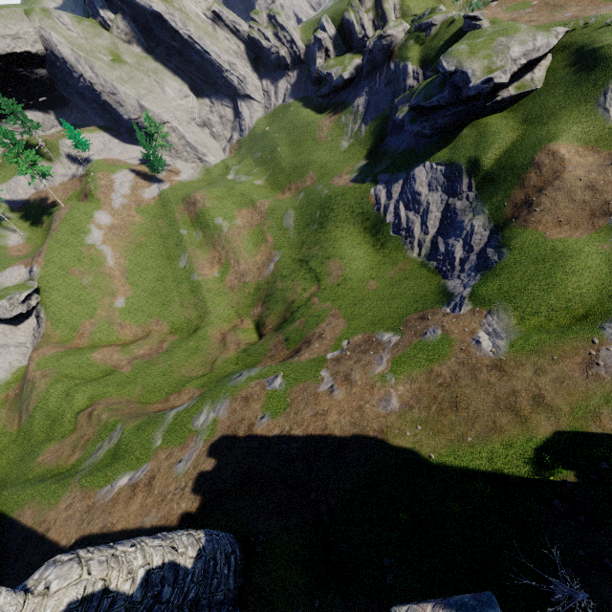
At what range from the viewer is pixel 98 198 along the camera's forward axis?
185 ft

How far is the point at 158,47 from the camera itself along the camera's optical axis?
6694 centimetres

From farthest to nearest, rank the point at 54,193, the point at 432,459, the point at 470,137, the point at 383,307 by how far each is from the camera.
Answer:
the point at 54,193
the point at 470,137
the point at 383,307
the point at 432,459

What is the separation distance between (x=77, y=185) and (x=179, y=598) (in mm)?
71493

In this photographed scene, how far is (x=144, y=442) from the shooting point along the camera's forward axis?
26125 millimetres

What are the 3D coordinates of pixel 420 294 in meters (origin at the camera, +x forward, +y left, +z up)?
(31.03, -11.59, 1.21)

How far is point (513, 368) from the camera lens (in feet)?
61.5

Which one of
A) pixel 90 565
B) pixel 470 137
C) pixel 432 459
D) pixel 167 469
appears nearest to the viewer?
pixel 90 565

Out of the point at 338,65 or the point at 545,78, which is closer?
the point at 545,78

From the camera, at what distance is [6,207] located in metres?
58.2

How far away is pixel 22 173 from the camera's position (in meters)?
48.9

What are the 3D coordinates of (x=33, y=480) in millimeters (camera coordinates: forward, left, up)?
(27594, 24533, -15737)

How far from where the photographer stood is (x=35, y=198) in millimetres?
59188

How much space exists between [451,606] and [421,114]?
48.1m

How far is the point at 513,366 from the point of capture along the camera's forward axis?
61.8ft

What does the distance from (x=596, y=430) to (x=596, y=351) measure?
16.2 ft

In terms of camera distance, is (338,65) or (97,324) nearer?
(97,324)

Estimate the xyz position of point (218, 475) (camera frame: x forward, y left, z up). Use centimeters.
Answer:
(2123, 607, -1178)

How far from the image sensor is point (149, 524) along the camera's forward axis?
803 inches

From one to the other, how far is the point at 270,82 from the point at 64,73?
137 ft

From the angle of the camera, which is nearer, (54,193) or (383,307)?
(383,307)

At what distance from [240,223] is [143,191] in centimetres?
2242

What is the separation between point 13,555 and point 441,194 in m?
49.9
